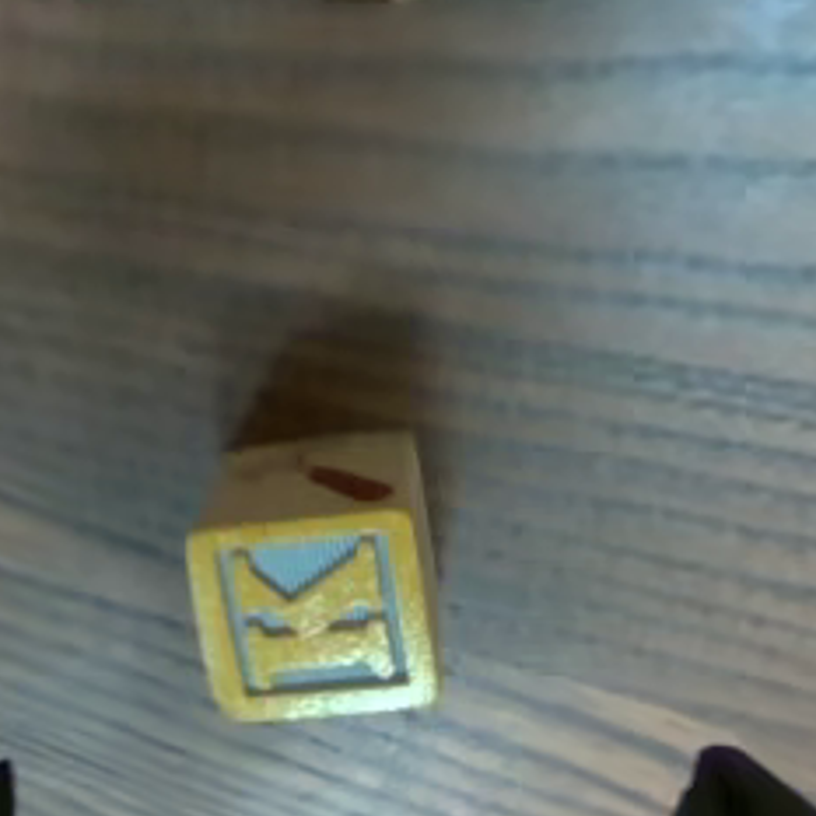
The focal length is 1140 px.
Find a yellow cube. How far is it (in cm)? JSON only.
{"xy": [309, 544], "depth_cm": 14.6}
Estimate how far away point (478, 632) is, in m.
0.182
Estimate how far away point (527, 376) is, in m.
0.168
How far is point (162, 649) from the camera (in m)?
0.189
